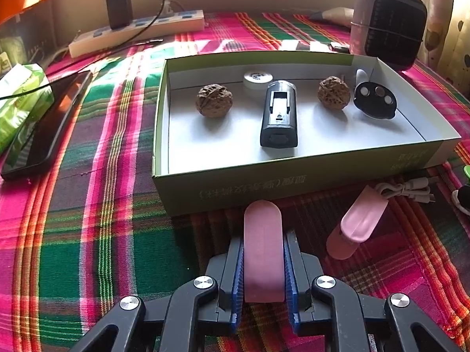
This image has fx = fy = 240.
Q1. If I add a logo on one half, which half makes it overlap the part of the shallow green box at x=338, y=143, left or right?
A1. right

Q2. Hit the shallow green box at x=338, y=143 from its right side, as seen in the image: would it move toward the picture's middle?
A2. yes

